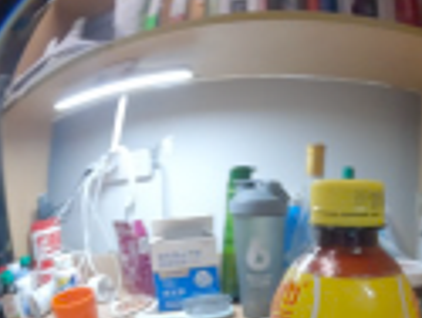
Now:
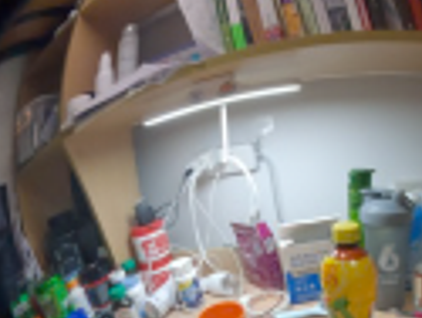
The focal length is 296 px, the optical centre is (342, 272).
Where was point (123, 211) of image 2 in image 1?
[29, 206]
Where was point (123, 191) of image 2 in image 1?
[33, 185]
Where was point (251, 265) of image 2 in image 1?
[127, 269]
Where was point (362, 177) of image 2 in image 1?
[242, 174]
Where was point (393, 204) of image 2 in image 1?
[264, 191]
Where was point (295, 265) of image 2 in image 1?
[163, 265]
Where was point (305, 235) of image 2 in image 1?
[178, 232]
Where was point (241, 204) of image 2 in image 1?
[131, 212]
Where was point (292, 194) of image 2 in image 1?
[180, 203]
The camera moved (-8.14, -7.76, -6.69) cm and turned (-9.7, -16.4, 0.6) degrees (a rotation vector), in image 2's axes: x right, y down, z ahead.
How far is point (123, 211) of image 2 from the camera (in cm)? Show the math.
In image 1: (29, 206)
Lens distortion: too large to triangulate
Depth by eye ≈ 58.4 cm
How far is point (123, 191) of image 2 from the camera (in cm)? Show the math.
In image 1: (33, 185)
Lens distortion: too large to triangulate
Depth by eye ≈ 57.6 cm
